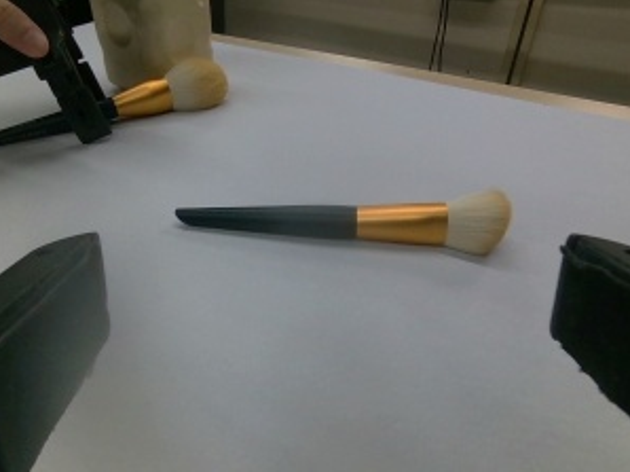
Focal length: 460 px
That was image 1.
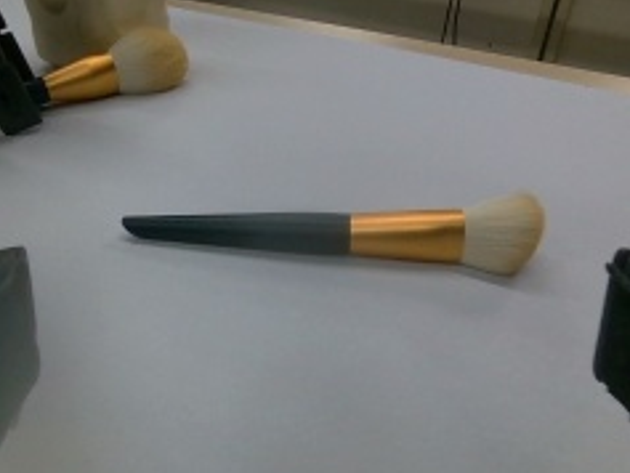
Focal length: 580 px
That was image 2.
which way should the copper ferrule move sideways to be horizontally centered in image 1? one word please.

left

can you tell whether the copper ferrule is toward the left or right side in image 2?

right

